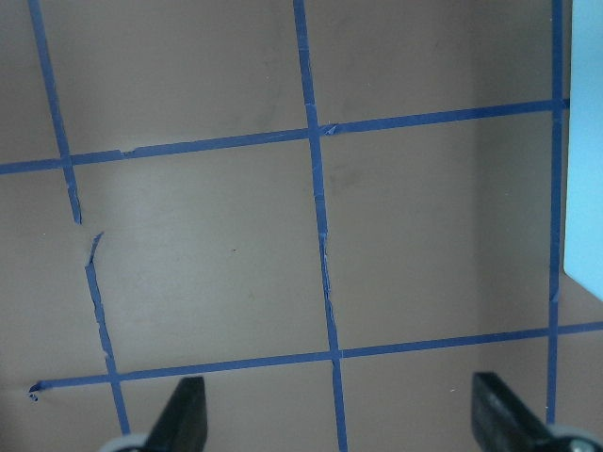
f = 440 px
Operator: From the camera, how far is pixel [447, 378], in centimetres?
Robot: I'd estimate 48.8 cm.
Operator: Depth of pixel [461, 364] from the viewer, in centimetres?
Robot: 48.5 cm.
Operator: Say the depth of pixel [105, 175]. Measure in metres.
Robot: Somewhere near 0.437 m.
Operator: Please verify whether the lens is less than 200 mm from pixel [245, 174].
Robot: nope
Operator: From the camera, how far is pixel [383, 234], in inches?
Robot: 17.8 in or so.
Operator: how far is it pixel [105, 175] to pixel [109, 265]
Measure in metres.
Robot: Approximately 0.094 m.
